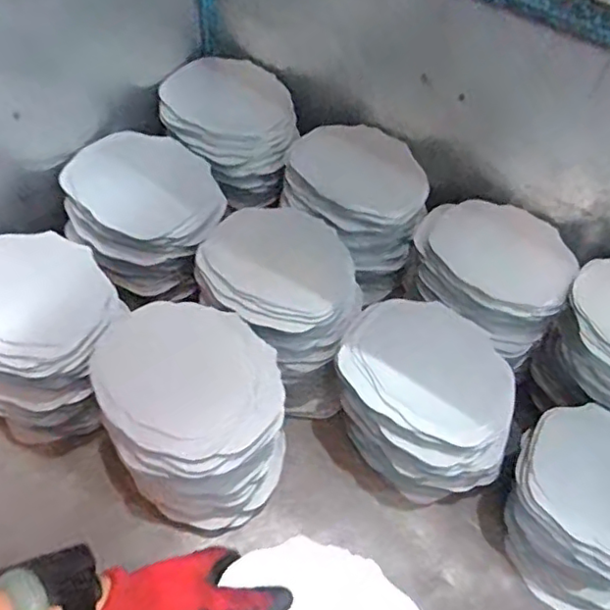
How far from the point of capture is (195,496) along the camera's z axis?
0.56m

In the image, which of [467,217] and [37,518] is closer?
[37,518]

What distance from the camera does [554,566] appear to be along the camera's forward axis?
0.59 meters

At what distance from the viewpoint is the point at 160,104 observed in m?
0.71

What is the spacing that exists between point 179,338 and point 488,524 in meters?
0.38

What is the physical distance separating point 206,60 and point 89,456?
19.06 inches

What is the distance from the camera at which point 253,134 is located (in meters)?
0.70

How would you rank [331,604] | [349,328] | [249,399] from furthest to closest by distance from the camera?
[349,328] > [249,399] > [331,604]

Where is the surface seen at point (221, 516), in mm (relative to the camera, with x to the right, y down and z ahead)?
(-82, 206, 586)

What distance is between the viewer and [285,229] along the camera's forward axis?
64.1cm

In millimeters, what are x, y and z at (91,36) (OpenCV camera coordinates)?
(-212, -267, 599)

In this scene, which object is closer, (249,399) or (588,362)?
(249,399)

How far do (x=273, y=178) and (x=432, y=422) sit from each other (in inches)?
13.56

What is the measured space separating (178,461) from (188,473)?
0.042 ft

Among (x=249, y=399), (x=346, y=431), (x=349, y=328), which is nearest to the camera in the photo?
(x=249, y=399)

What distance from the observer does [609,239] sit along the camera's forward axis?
2.097 ft

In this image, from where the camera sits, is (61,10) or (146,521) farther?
(146,521)

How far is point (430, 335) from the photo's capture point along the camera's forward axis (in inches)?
23.18

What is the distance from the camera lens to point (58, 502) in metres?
0.62

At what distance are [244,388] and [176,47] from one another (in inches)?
16.62

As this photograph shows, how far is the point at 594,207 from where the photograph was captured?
62.6 centimetres

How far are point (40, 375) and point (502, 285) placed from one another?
1.591 feet

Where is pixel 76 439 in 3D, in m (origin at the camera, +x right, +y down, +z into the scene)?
(-0.245, 0.145, 0.645)
